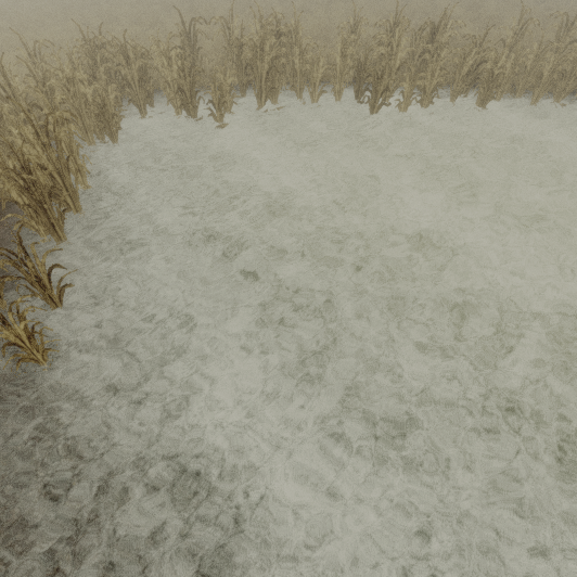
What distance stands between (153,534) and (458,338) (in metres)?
4.49

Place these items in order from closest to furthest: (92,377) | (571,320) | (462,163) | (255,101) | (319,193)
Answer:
(92,377), (571,320), (319,193), (462,163), (255,101)

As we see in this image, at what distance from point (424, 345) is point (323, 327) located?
1.43m

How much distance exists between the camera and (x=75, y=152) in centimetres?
685

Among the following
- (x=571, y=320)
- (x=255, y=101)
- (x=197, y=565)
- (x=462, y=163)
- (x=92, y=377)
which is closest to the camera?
(x=197, y=565)

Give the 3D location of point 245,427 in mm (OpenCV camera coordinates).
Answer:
(-508, 1635, 3936)

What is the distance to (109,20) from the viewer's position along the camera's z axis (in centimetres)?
1652

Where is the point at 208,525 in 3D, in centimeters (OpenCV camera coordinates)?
(-79, 233, 322)

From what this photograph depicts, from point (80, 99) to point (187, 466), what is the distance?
27.7ft

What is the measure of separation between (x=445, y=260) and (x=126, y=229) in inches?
230

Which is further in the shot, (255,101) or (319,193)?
(255,101)

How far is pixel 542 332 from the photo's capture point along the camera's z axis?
5224 millimetres

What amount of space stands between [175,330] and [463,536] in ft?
13.4

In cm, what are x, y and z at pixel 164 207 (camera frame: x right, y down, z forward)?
(-253, -162, 702)

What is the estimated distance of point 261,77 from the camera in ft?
32.3

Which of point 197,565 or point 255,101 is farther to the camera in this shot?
point 255,101

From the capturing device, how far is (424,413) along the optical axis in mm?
4205

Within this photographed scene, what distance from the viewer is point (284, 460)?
12.2 ft

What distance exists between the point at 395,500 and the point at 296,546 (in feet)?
3.64

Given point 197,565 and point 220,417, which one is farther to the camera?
point 220,417

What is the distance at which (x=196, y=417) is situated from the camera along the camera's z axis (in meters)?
3.99

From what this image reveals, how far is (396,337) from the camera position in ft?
16.4

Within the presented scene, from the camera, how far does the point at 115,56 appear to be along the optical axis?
9.32 m
